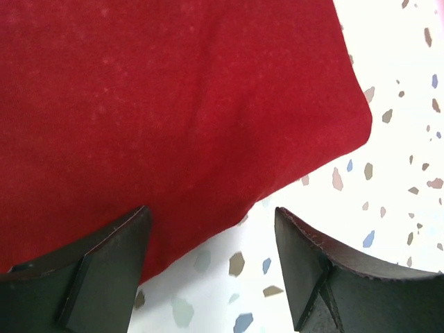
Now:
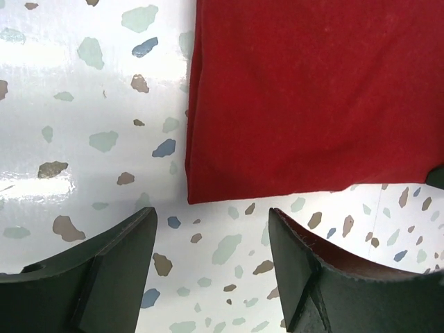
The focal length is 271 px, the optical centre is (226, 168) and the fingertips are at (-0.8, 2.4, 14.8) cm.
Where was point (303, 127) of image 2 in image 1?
[145, 181]
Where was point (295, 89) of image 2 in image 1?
[108, 145]
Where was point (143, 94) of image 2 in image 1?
out of view
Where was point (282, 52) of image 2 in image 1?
[67, 114]
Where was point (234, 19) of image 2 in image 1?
out of view
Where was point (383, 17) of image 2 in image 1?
[178, 11]
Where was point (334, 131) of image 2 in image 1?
[191, 163]
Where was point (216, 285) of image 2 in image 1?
out of view
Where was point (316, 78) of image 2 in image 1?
[126, 122]
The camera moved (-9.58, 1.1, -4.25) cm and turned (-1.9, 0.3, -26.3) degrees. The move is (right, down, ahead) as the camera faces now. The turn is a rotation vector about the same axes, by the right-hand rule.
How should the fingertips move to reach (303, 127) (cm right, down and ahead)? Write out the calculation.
In image 1: (145, 181)
Lens distortion: small
Corrected for the turn = (145, 181) rotated by (1.9, -0.3, 26.3) degrees = (148, 135)
Shift in x = 148 - 303 = -155 px
Pixels from centre = 148 - 226 = -78 px
Depth = (focal length × move right - pixels from centre × move ahead) / shift = (271 × (-9.58) - (-78) × (-4.25)) / (-155) = (-2596.18 - 331.5) / (-155) = -2927.68 / (-155) = 18.9 cm
Right of the camera = (x - centre x) × depth / focal length = (303 - 226) × 18.9 / 271 = 5.4 cm
Down from the camera = (y - centre y) × depth / focal length = (127 - 168) × 18.9 / 271 = -2.9 cm
Offset = (right, down, depth) - fingertips = (5.4, -2.9, 18.9) - (-0.8, 2.4, 14.8) = (6.2, -5.3, 4.1) cm
Would closing now pinch that exact spot? no
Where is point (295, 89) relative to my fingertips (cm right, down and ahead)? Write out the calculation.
In image 1: (108, 145)
Lens distortion: small
Corrected for the turn = (108, 145) rotated by (1.9, -0.3, 26.3) degrees = (130, 85)
Shift in x = 130 - 295 = -165 px
Pixels from centre = 130 - 226 = -96 px
Depth = (focal length × move right - pixels from centre × move ahead) / shift = (271 × (-9.58) - (-96) × (-4.25)) / (-165) = (-2596.18 - 408) / (-165) = -3004.18 / (-165) = 18.2 cm
Right of the camera = (x - centre x) × depth / focal length = (295 - 226) × 18.2 / 271 = 4.6 cm
Down from the camera = (y - centre y) × depth / focal length = (89 - 168) × 18.2 / 271 = -5.3 cm
Offset = (right, down, depth) - fingertips = (4.6, -5.3, 18.2) - (-0.8, 2.4, 14.8) = (5.4, -7.7, 3.4) cm
Would closing now pinch that exact spot? no
